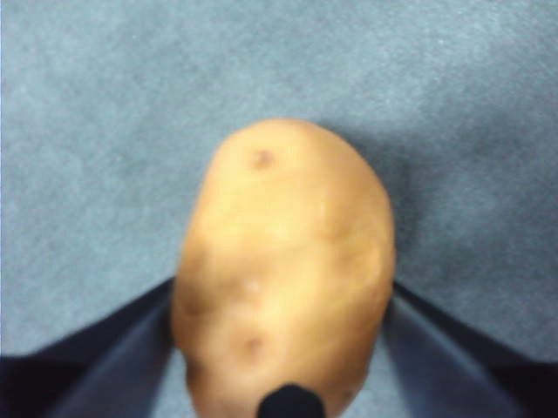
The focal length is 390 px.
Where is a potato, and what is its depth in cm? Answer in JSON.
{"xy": [289, 226], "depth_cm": 8.6}
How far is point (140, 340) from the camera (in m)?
0.09
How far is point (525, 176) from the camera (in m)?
0.13
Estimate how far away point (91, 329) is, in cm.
9.0
